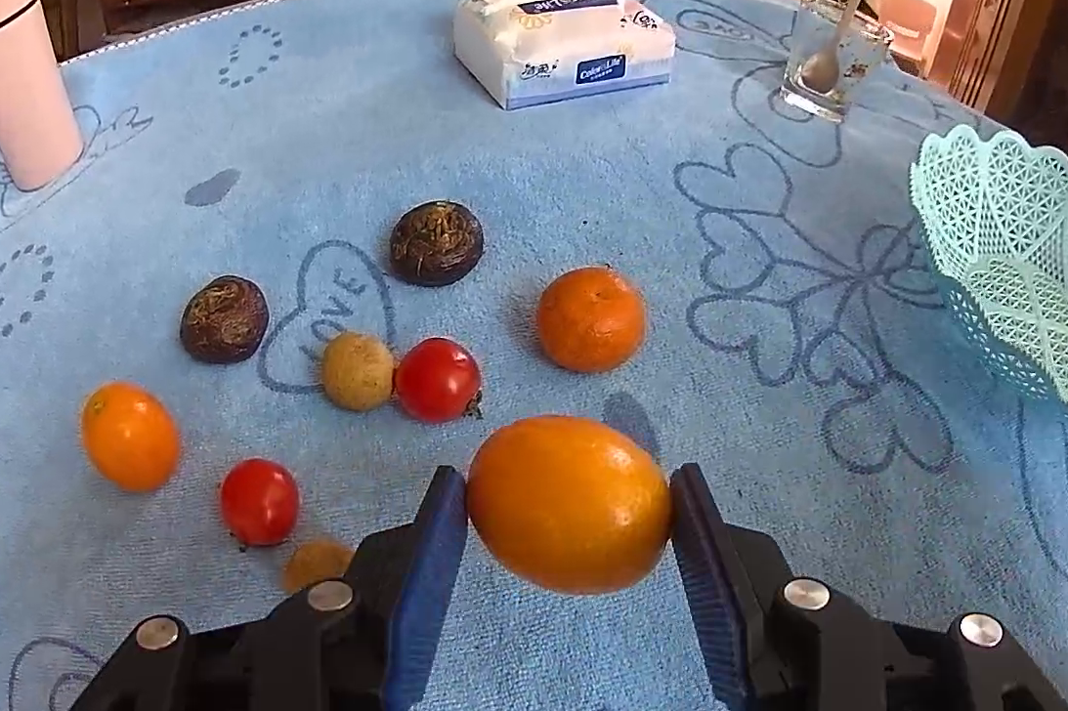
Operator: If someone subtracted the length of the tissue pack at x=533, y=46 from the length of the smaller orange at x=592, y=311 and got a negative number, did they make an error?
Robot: No
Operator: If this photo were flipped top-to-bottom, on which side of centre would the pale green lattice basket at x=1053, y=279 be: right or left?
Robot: Right
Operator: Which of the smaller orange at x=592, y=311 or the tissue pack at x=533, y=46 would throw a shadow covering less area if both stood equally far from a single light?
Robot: The smaller orange
